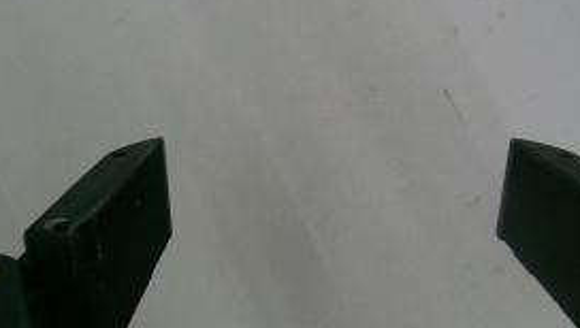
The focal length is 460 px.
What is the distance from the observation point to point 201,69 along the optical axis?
180 millimetres

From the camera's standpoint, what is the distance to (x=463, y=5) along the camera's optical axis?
18.9 cm

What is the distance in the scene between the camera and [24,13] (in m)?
0.177

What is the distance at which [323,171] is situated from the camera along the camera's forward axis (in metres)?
0.179

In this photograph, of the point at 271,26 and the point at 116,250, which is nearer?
the point at 116,250

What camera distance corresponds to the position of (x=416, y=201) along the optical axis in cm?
18.1

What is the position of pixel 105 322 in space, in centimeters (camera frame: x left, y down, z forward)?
(2.8, 2.4, 7.2)

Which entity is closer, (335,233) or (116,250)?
(116,250)

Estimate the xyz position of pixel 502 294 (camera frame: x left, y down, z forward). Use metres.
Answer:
(-0.082, 0.050, 0.180)

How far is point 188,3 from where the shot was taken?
0.182m

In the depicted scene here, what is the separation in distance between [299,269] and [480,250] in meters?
0.071

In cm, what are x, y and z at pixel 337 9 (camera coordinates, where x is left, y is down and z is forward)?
(-2.0, -6.3, 18.6)

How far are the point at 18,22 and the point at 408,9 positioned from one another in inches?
6.12

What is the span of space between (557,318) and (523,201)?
0.113m

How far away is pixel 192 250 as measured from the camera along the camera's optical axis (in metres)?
0.174

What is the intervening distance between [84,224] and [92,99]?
0.404 ft

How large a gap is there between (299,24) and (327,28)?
0.037ft

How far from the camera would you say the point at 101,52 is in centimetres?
17.8

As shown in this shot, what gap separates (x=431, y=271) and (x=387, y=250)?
0.019 meters

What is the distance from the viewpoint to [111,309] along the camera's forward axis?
7.4cm

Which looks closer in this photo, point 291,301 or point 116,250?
point 116,250
